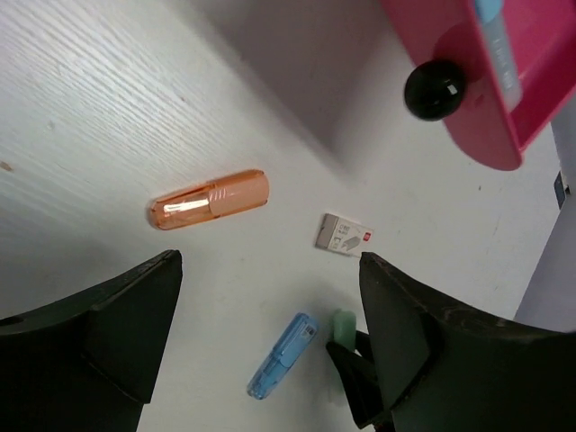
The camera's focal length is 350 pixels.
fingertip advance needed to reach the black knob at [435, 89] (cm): 8
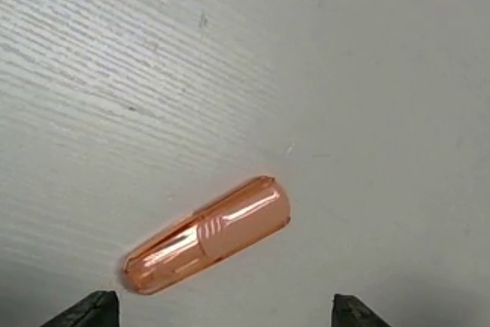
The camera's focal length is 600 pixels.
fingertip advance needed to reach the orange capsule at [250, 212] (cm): 11
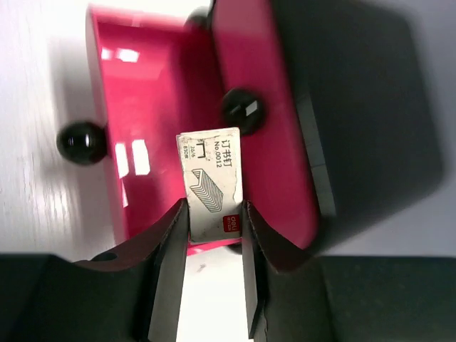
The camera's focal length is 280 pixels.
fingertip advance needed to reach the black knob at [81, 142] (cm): 4
